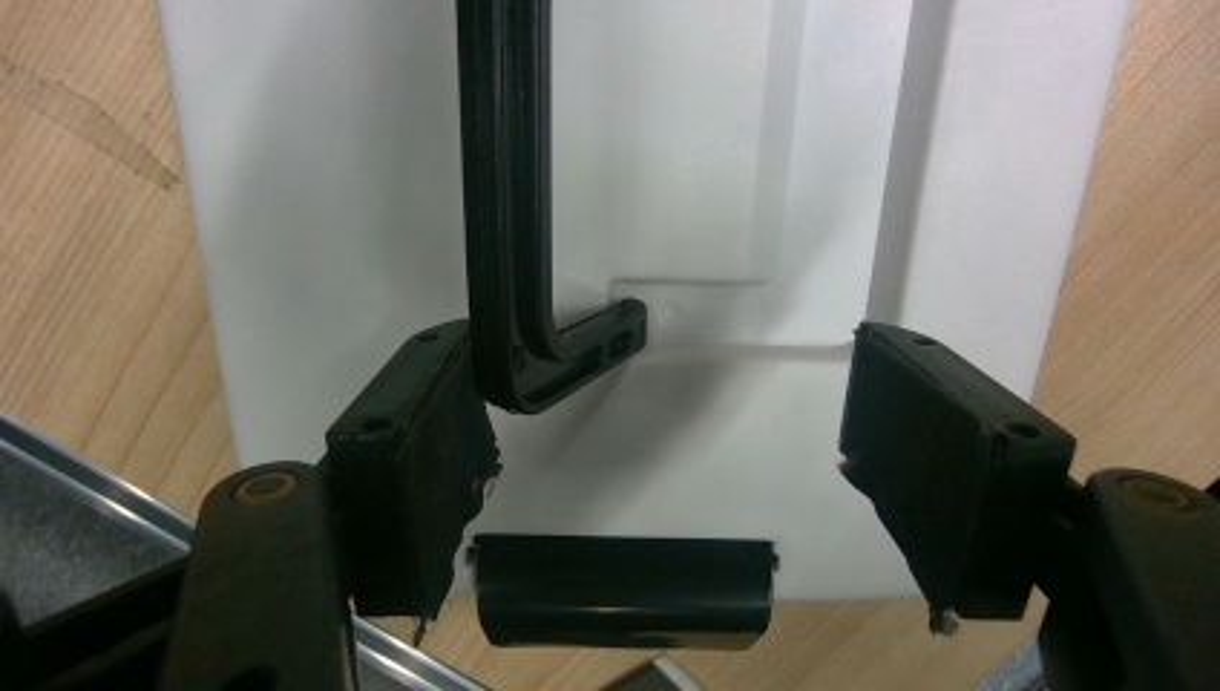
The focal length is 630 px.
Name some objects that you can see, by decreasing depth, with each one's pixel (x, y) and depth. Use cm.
- black plastic bracket: [530, 588]; 14.3 cm
- white plastic panel: [775, 177]; 12.4 cm
- black plastic bracket: [525, 364]; 10.0 cm

